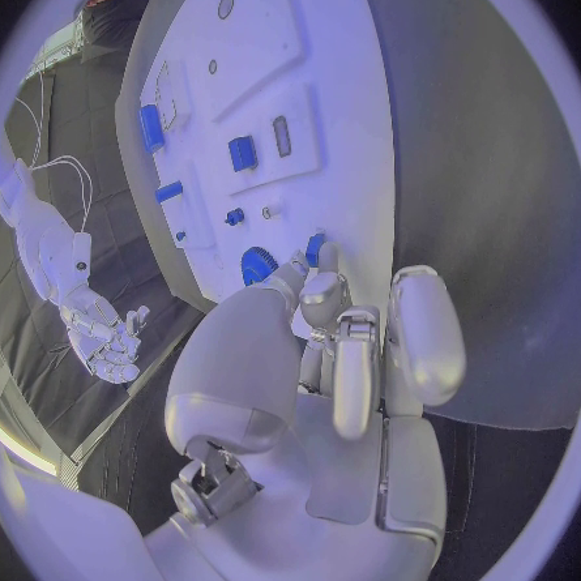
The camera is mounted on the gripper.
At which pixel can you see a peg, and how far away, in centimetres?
(316, 248), 13.5 cm

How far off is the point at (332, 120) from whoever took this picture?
That's 9.7 cm.

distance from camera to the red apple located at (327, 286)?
I can't tell, because I don't see any red apple.

